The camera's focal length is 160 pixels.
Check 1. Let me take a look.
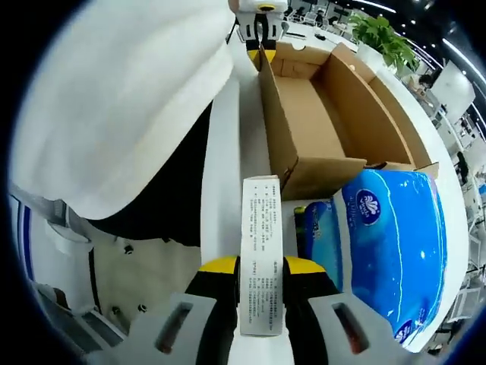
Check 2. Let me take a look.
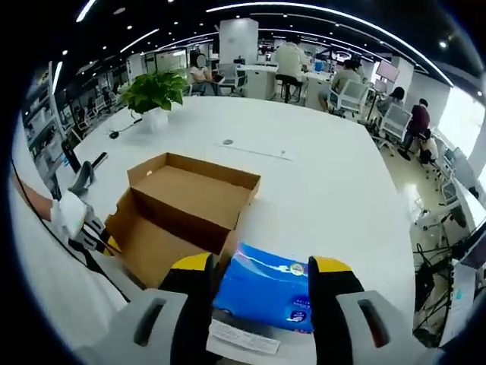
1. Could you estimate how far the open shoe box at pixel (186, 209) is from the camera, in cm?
About 29.8 cm
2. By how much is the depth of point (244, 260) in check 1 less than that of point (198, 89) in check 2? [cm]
229.0 cm
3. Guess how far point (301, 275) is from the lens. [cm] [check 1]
About 7.9 cm
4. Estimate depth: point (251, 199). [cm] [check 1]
About 11.9 cm
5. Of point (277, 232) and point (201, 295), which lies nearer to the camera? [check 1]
Point (201, 295)
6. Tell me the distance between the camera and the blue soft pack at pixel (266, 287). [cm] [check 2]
About 16.9 cm
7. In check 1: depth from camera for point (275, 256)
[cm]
About 9.6 cm
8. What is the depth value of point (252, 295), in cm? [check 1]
About 8.0 cm
